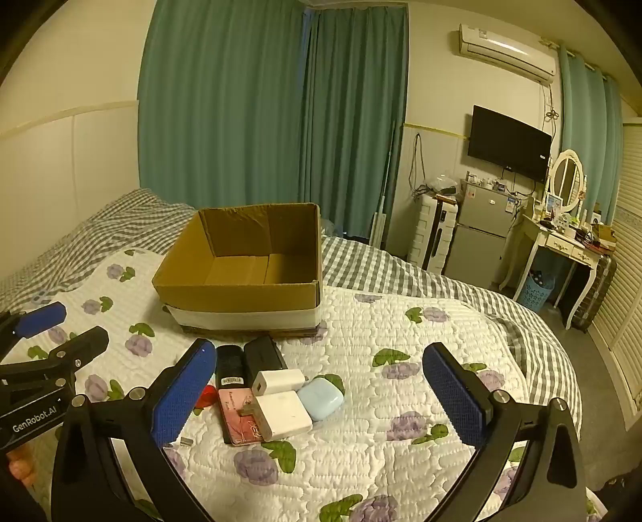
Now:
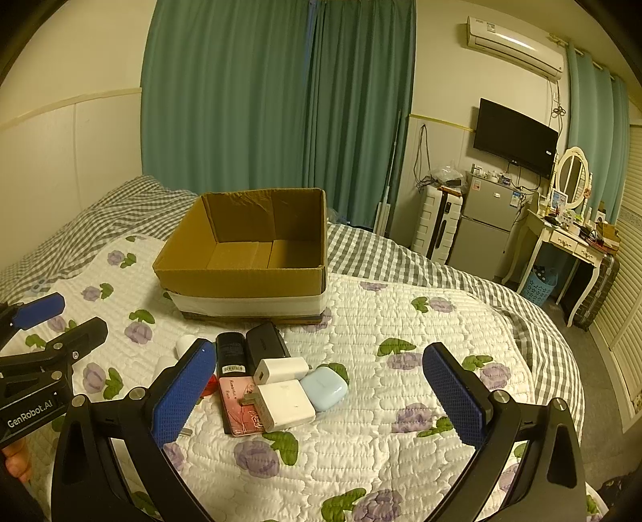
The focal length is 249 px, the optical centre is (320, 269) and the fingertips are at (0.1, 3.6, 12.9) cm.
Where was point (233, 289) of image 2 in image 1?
[231, 304]
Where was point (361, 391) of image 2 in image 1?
[356, 401]
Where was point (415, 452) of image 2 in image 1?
[410, 459]
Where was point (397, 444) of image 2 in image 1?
[392, 452]
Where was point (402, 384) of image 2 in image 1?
[397, 393]
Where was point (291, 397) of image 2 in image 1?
[288, 408]
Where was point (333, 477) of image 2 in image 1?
[330, 484]
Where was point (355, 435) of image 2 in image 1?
[351, 443]
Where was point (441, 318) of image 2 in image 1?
[435, 328]
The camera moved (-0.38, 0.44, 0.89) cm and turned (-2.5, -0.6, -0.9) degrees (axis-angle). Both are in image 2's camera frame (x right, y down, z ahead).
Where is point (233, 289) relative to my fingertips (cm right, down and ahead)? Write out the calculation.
In image 1: (231, 304)
Lens distortion: small
With the camera's turn undone = (231, 304) rotated by (2.5, 0.6, 0.9) degrees = (234, 292)
Parallax in y = 292 - 289 = 3 px, too small to triangulate
Estimated depth ≈ 27.3 cm
Right of the camera ≈ -10.1 cm
Down from the camera ≈ 2.3 cm
From the fingertips = (right, down, depth) - fingertips = (-10.1, 2.3, 27.3) - (0.1, 3.6, 12.9) = (-10.2, -1.3, 14.4) cm
Is that point where the fingertips would close? no
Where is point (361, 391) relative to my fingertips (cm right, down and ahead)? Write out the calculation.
In image 1: (356, 401)
Lens distortion: too large to triangulate
Estimated depth ≈ 24.8 cm
Right of the camera ≈ 4.5 cm
Down from the camera ≈ 13.5 cm
From the fingertips = (right, down, depth) - fingertips = (4.5, 13.5, 24.8) - (0.1, 3.6, 12.9) = (4.4, 9.9, 11.9) cm
Is that point where the fingertips would close? no
